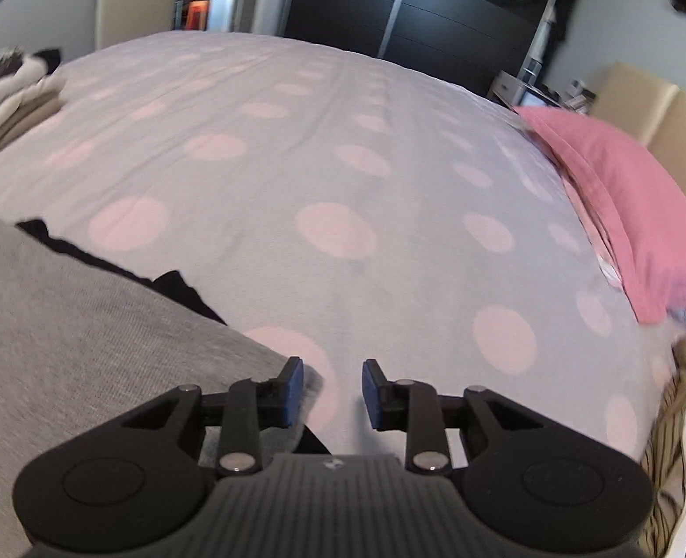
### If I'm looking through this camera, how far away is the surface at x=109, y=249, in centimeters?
19.7

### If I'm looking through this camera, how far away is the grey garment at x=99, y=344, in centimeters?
14.7

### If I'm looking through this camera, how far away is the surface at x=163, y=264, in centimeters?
20.3

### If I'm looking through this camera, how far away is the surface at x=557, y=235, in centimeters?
37.9

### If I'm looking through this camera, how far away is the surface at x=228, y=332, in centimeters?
15.7

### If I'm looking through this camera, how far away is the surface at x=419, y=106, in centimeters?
59.6

